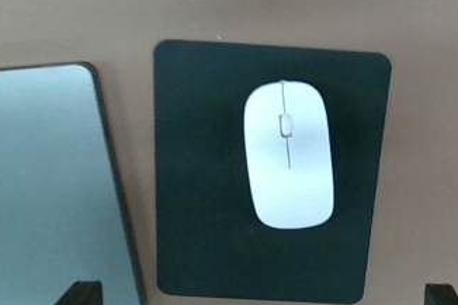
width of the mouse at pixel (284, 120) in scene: 5.8 centimeters.
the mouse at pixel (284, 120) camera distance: 36.6 centimeters.
